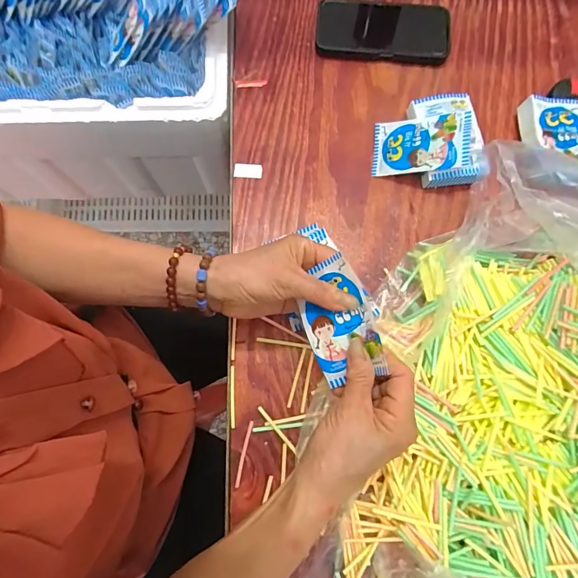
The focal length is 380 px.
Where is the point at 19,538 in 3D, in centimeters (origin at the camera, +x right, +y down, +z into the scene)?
(-12.5, 11.5, 17.6)

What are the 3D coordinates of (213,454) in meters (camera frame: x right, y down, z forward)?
(-0.108, 0.236, 0.542)

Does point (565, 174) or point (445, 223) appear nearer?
point (565, 174)

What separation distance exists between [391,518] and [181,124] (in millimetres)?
484

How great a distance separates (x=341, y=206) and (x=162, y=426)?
1.021 feet

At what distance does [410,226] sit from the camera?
0.435 metres

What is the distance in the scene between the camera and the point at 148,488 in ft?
1.240

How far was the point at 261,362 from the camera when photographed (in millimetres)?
400

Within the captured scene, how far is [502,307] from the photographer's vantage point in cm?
37.8

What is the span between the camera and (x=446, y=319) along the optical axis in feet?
1.247

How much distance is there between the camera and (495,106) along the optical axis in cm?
47.6

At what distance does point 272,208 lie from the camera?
44.0 cm

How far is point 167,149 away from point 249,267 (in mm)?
304

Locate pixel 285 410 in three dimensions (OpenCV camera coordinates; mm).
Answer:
(-3, 124, 389)

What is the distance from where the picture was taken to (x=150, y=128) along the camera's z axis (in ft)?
1.554

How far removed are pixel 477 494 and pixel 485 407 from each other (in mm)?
76

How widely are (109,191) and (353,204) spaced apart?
423mm

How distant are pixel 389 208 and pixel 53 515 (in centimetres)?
40.2

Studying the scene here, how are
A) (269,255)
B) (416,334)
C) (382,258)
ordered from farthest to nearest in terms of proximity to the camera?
(382,258)
(416,334)
(269,255)

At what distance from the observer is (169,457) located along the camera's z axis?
0.398 m

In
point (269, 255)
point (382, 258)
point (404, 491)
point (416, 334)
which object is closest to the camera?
point (269, 255)

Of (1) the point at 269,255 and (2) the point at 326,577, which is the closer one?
(1) the point at 269,255
